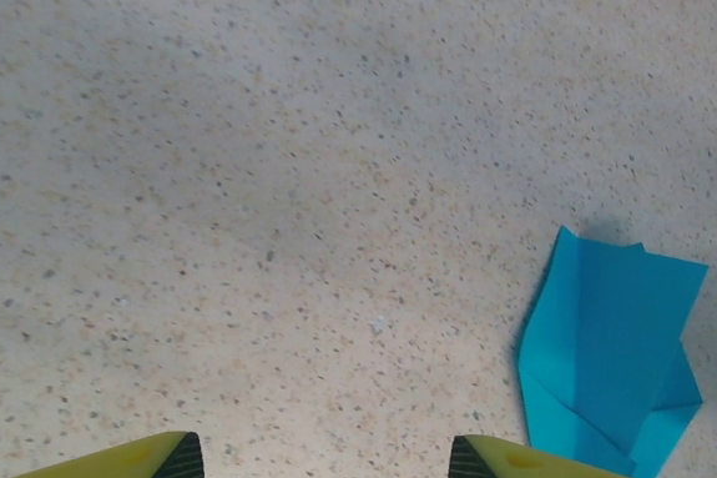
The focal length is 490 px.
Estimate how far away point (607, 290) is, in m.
0.275
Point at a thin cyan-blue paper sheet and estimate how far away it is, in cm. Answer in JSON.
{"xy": [611, 397], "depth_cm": 26.0}
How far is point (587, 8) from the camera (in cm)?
32.9
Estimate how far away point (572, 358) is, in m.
0.280
